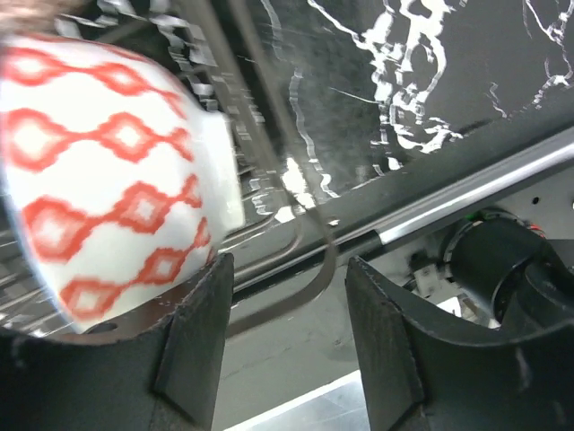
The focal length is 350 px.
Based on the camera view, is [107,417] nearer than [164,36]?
Yes

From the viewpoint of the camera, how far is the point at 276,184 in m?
0.238

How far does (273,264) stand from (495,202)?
0.172 metres

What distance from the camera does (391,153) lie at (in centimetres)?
24.2

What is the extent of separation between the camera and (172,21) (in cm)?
19.2

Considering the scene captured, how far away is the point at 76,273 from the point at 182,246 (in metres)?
0.034

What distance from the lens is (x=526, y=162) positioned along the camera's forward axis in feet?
0.868

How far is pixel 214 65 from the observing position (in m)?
0.204

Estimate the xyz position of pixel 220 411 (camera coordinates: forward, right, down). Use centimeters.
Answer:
(30.8, -6.2, 17.0)

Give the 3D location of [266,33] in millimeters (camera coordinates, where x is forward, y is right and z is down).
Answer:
(201, -14, -107)

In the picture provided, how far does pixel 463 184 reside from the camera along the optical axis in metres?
0.268

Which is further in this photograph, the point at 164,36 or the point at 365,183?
the point at 365,183

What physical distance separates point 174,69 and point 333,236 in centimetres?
15.4

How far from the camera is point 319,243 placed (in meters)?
0.266

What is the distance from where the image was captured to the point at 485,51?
8.81 inches

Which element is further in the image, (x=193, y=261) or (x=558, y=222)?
(x=558, y=222)

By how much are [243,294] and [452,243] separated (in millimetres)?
162

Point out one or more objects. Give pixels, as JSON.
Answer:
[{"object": "patterned bowl", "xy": [108, 171]}]
